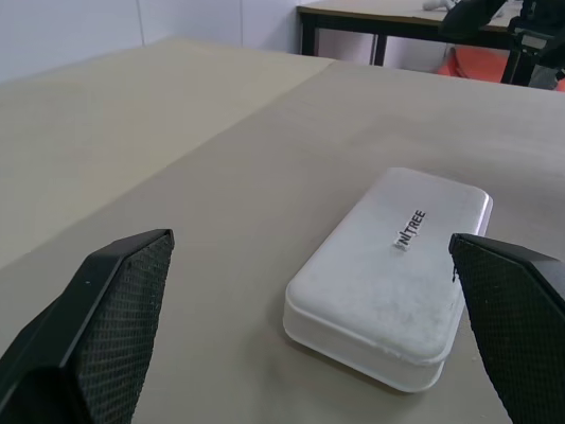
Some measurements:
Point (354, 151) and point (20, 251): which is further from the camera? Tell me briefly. That's point (354, 151).
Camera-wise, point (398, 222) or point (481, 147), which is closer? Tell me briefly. point (398, 222)
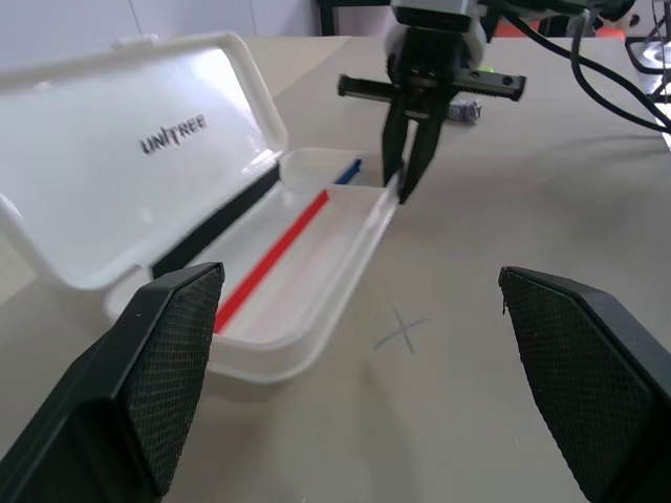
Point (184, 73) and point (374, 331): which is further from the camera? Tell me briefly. That's point (184, 73).
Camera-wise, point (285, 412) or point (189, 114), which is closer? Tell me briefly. point (285, 412)
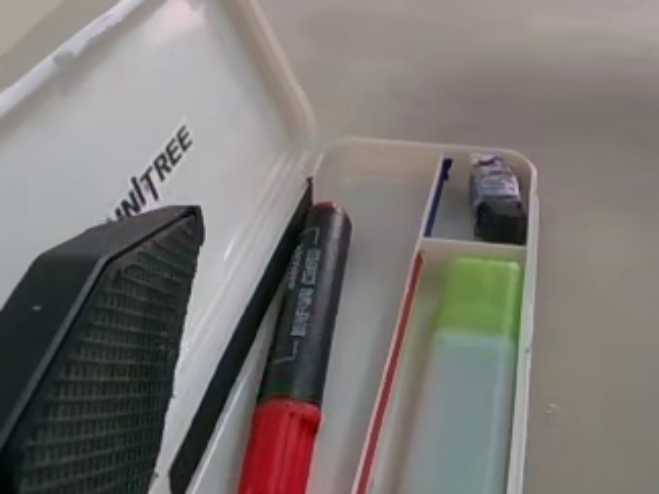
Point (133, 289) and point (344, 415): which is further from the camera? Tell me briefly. That's point (344, 415).
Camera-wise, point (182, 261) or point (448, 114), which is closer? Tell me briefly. point (182, 261)
